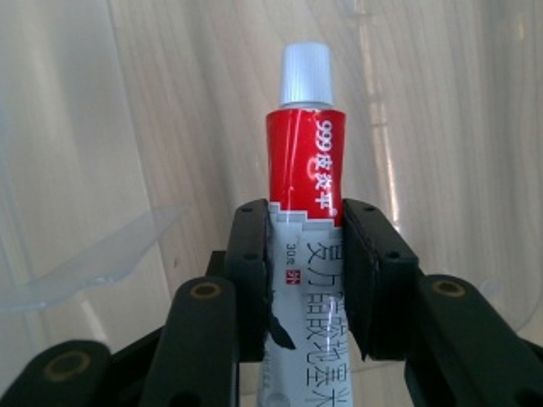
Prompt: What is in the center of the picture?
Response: A red-and-white ointment tube

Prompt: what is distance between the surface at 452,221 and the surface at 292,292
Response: Roughly 11.3 centimeters

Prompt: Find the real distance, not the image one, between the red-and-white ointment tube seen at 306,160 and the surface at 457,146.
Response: Roughly 10.6 centimeters

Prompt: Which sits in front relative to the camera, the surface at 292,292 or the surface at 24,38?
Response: The surface at 292,292

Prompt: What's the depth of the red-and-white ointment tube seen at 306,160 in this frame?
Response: Roughly 8.7 centimeters

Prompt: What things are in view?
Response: A red-and-white tube held in black gripper jaws, with clear plastic and a wood-grain surface behind.

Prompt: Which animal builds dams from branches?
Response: The beaver

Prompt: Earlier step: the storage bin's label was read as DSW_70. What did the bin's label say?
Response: DSW_70

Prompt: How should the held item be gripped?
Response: Gently, without squeezing it hard

